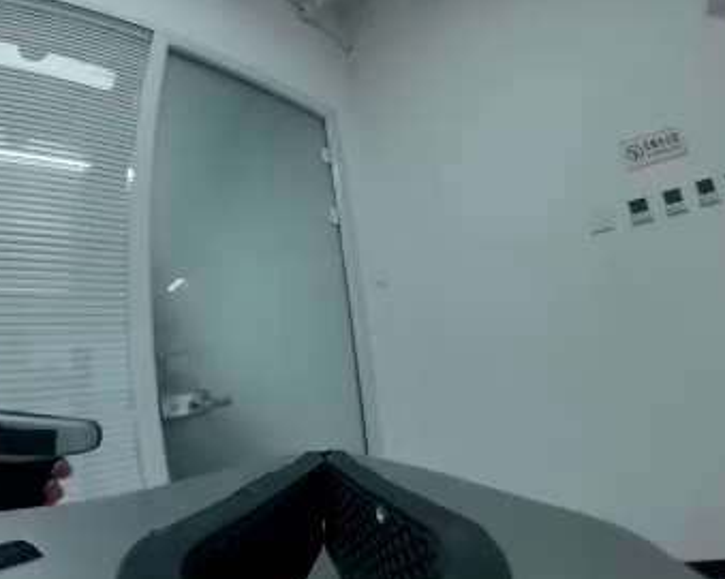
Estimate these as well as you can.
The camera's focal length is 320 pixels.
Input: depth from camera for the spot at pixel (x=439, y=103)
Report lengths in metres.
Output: 1.481 m
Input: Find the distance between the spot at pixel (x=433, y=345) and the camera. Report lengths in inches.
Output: 57.3 in
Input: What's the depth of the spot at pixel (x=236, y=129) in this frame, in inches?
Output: 45.8 in
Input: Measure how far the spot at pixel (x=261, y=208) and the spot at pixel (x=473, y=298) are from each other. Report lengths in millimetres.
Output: 944 mm
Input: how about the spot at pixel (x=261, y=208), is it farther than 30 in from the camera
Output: yes
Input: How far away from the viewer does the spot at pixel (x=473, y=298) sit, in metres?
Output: 1.364 m
